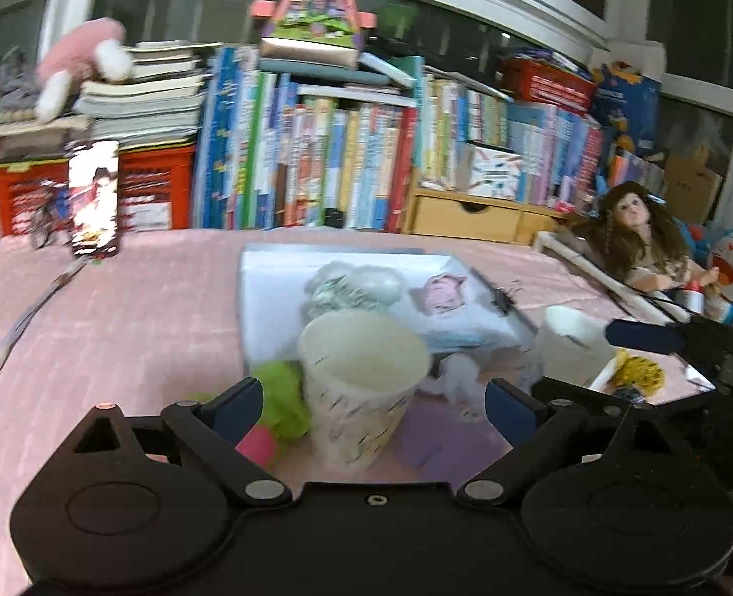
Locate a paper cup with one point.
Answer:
[362,386]

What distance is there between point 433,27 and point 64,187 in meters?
0.84

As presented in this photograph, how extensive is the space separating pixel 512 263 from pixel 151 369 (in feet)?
1.90

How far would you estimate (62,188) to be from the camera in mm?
402

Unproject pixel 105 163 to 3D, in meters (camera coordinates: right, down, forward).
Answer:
(-0.354, -0.180, 0.391)

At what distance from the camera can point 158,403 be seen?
245 millimetres

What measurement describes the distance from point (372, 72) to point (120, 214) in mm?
462

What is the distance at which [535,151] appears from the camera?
26.40 inches

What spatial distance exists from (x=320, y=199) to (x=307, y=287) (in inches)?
10.15

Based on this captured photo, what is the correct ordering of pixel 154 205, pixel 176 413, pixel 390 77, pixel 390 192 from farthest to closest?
pixel 390 192 > pixel 390 77 > pixel 154 205 > pixel 176 413

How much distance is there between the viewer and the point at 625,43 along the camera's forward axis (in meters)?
0.62

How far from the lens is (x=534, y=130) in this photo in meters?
0.65

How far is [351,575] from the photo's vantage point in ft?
0.14

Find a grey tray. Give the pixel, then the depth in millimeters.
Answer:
[274, 296], 405 millimeters

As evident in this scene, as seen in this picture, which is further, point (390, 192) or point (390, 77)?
point (390, 192)

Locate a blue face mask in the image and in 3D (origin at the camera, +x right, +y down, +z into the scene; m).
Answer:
[462, 336], at (0.099, 0.040, 0.376)

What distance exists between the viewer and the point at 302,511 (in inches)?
2.18

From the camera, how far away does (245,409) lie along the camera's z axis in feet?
0.37

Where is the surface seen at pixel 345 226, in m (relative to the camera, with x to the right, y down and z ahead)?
(-0.038, -0.131, 0.673)

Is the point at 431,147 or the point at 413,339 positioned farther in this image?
the point at 431,147
